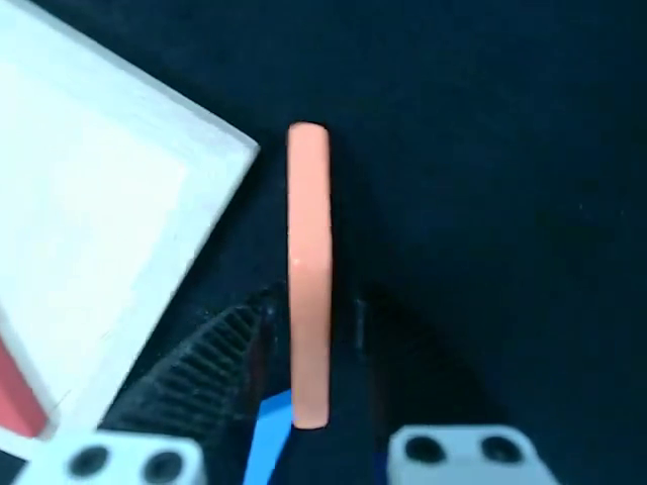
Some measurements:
| proximity winner the spot at (98, 311) vs the spot at (200, 348) | the spot at (200, 348) |
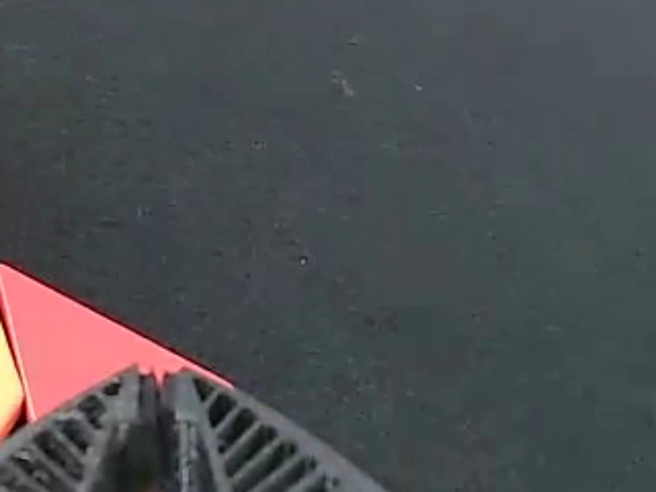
| proximity winner the spot at (447, 226) vs the spot at (183, 269) | the spot at (183, 269) |
